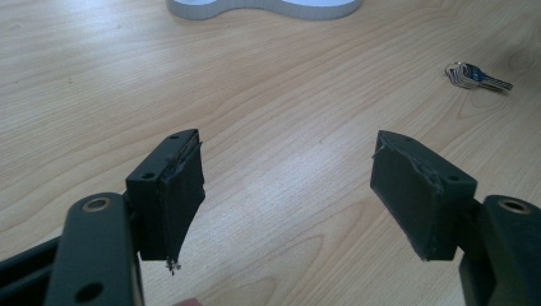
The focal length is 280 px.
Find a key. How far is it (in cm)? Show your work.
Pixel: (475, 75)
Edges: (445, 69), (510, 88)
Apparent size = sqrt((510 - 445)^2 + (88 - 69)^2) = 68 px
Physical size: about 6.5 cm
Distance from the camera = focal length * physical size / apparent size = 280 * 6.5 / 68 = 26.8 cm
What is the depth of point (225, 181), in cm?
18.6
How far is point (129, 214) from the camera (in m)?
0.072
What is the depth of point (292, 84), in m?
0.247
